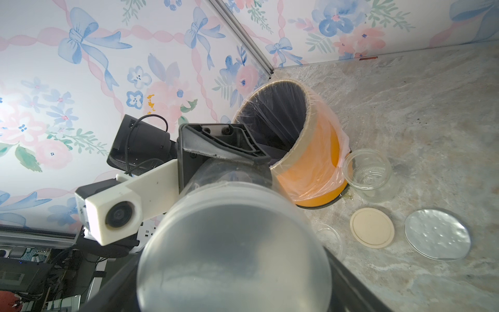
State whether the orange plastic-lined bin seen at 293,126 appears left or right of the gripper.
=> Right
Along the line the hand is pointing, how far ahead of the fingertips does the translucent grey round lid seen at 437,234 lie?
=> 17.2cm
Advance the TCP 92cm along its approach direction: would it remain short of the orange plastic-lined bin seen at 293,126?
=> No
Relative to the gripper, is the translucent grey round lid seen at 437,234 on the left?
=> No
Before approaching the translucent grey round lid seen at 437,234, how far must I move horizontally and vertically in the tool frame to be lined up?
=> 37.0cm to the right, 18.0cm down
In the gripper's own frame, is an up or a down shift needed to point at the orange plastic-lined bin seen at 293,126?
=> Down
